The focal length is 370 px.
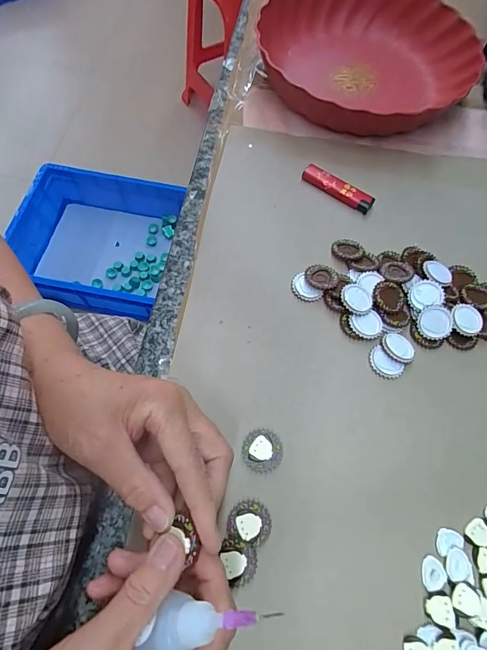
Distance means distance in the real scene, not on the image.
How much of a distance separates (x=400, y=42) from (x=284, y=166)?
0.931 ft

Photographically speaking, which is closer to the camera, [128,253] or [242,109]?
[242,109]

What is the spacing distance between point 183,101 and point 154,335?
1707mm

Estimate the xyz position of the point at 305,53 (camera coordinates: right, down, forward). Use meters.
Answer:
(0.085, -0.374, 0.514)

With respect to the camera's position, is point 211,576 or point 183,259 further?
point 183,259

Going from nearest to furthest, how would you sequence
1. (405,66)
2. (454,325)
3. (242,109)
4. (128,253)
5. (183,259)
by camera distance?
(454,325), (183,259), (242,109), (405,66), (128,253)

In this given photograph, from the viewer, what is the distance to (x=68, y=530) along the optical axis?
0.206m

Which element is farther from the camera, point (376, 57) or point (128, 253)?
point (128, 253)

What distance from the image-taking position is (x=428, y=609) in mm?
236

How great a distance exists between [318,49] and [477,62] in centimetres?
20.0

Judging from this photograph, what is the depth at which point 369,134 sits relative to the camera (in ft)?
1.351

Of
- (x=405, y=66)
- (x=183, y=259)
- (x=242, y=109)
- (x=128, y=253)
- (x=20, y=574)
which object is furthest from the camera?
(x=128, y=253)

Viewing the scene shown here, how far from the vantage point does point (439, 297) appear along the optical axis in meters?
0.317

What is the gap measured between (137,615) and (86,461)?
7.6cm

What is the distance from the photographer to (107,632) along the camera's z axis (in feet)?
0.550

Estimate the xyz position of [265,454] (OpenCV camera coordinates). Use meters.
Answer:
(0.016, 0.093, 0.267)

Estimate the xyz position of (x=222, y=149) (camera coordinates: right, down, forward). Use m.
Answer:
(-0.023, -0.188, 0.400)

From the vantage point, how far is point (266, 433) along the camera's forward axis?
273mm

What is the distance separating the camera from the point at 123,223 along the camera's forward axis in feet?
4.220

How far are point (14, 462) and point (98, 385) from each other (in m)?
0.054

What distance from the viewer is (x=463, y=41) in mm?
454

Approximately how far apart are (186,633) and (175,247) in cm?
28.5

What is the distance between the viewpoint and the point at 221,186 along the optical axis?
388 mm
